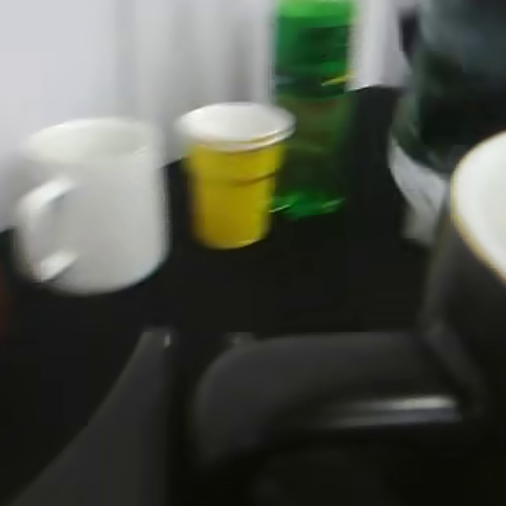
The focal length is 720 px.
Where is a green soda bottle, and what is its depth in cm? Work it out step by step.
Pixel: (316, 13)
Edges: (275, 44), (349, 46)
Apparent size = √((349 − 275)² + (46 − 44)²) = 74 px
Physical size ≈ 5.6 cm
Depth = focal length × physical size / apparent size = 720 × 5.6 / 74 = 54.5 cm
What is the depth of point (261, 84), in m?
0.880
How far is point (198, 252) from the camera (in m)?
0.552
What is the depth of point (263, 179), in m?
0.534
